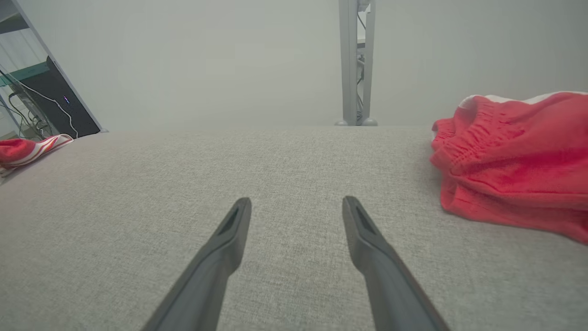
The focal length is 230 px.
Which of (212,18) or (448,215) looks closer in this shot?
(448,215)

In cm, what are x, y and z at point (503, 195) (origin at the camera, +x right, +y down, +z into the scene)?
(12.5, 1.8, 13.1)

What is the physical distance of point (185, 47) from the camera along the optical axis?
58.6cm

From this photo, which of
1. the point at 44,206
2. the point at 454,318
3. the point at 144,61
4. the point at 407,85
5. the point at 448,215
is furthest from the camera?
the point at 144,61

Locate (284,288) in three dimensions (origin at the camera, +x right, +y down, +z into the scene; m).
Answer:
(-0.005, 0.071, 0.129)

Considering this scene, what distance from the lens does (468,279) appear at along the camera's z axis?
0.12m

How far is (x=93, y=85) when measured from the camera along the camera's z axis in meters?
0.77

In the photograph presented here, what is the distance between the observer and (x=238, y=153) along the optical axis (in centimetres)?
27.3

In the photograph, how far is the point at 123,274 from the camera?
0.505 feet

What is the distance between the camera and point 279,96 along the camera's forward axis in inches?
23.59

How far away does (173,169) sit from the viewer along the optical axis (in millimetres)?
264

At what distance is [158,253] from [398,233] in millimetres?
169

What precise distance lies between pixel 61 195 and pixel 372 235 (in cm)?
35.4

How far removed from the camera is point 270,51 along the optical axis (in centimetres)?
53.4

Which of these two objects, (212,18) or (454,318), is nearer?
(454,318)

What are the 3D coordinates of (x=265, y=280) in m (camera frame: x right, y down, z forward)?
(-0.017, 0.069, 0.135)

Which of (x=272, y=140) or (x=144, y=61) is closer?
(x=272, y=140)

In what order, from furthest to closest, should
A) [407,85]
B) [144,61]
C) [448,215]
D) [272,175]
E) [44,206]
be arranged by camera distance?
1. [144,61]
2. [407,85]
3. [44,206]
4. [272,175]
5. [448,215]

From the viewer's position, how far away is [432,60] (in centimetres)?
46.0

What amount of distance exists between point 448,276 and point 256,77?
0.57 m

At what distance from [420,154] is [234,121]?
0.57m

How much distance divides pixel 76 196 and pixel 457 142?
1.217 ft

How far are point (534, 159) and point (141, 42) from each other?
2.674ft
